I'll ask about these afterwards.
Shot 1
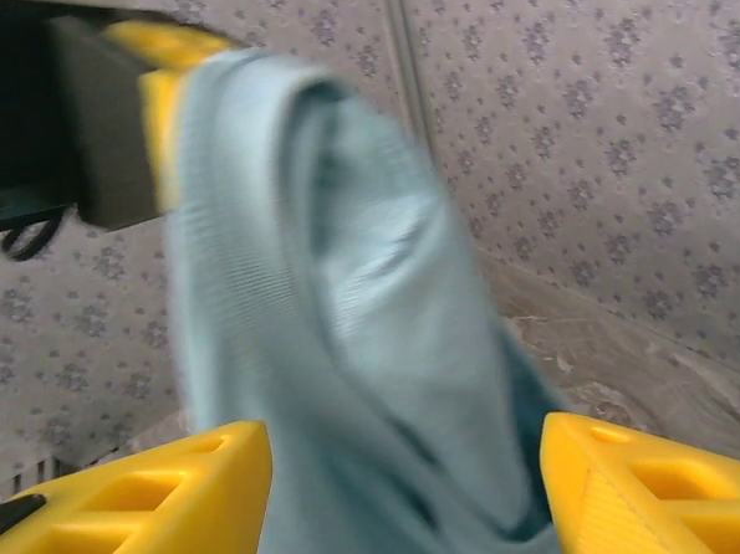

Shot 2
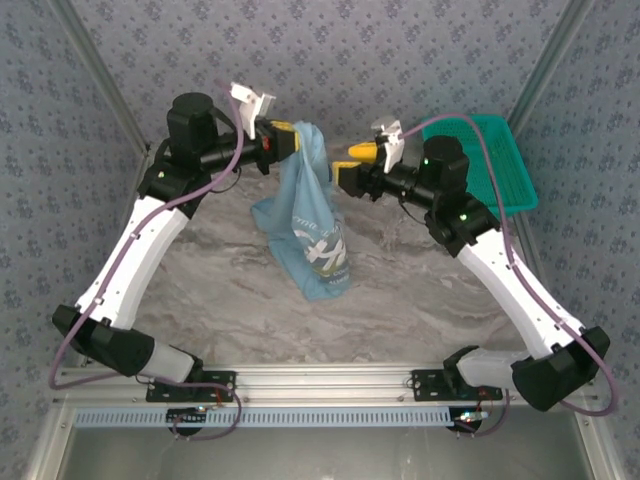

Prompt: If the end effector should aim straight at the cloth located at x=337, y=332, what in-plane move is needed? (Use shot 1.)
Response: Left: 0.017 metres, up: 0.001 metres.

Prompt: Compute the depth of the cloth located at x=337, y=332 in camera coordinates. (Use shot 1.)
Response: Approximately 0.125 metres.

